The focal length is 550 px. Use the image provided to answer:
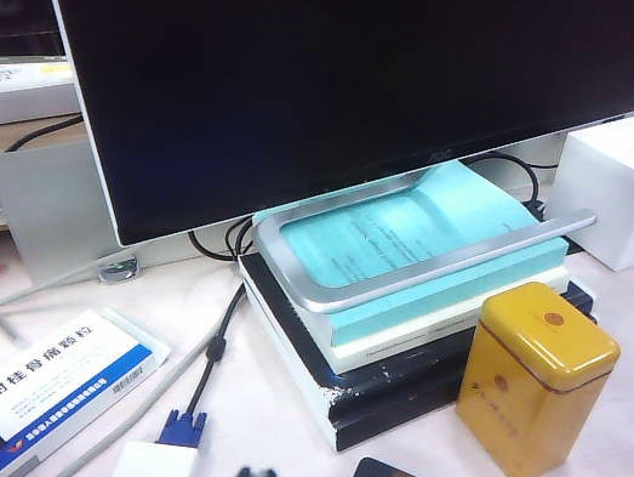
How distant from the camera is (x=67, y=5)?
288mm

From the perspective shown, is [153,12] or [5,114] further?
[5,114]

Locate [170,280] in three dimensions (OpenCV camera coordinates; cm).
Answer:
(-16.7, 4.8, 62.4)

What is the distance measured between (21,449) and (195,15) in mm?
352

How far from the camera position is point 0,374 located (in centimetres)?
48.4

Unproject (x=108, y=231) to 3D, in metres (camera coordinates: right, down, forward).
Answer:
(-0.227, -0.008, 0.598)

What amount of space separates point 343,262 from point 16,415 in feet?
0.993

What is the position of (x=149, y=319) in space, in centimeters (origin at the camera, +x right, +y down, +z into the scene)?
(-17.6, 8.5, 57.4)

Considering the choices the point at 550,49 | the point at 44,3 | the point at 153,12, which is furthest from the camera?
the point at 44,3

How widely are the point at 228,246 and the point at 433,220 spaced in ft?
0.785

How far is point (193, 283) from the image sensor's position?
24.40 inches

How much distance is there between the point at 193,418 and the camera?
0.474m

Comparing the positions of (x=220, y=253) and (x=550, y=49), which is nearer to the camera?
(x=550, y=49)

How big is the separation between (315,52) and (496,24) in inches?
5.94

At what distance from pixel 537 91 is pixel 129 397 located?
0.448 m

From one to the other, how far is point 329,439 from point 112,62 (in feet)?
1.071

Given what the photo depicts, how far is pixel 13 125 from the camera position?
63.7 cm

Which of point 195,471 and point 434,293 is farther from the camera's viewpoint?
point 434,293

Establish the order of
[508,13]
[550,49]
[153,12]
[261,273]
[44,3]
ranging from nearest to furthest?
[153,12] → [508,13] → [550,49] → [261,273] → [44,3]

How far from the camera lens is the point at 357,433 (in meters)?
0.446

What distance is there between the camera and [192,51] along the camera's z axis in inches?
12.96

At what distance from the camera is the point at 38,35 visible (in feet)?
2.311

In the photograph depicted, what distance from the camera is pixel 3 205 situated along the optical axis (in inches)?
21.28
